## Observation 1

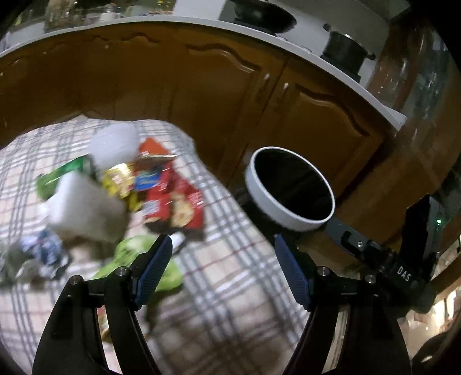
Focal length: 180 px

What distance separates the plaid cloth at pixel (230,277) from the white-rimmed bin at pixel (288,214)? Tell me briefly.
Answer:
13.6 cm or so.
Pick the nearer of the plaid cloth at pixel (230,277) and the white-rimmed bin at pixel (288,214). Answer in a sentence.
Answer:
That's the plaid cloth.
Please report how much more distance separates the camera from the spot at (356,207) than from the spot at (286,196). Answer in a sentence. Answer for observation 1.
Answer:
The spot at (356,207) is farther by 15.4 cm.
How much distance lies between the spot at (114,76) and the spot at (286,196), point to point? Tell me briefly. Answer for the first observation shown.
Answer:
Somewhere around 106.0 cm.
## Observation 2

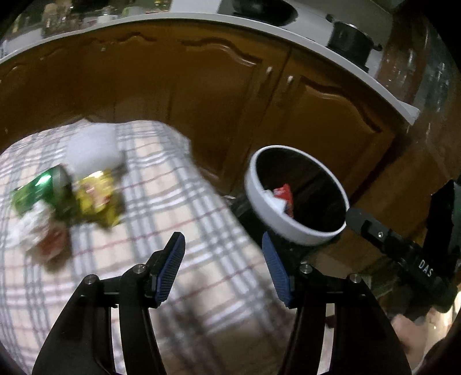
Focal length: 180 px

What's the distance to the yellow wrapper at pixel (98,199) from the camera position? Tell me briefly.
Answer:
15.1 cm from the camera.
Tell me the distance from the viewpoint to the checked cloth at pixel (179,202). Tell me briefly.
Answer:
Approximately 21.3 cm.
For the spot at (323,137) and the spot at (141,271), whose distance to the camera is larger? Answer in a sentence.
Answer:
That's the spot at (323,137).
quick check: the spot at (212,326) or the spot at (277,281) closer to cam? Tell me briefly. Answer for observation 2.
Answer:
Closer: the spot at (277,281)
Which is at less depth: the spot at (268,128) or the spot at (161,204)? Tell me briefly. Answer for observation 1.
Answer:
The spot at (161,204), by the look of it.
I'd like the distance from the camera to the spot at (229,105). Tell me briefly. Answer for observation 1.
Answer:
Estimated at 62.8 cm.
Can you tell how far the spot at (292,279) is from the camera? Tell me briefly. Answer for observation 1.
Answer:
Looks like 8.2 cm.
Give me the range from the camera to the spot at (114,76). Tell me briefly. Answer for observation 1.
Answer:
72.4 cm or so.
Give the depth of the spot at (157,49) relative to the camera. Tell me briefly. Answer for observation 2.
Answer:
Somewhere near 53.6 cm.
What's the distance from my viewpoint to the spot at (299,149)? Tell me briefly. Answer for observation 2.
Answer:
57.6 cm.
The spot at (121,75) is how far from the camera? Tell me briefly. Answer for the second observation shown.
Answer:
About 67.9 cm.
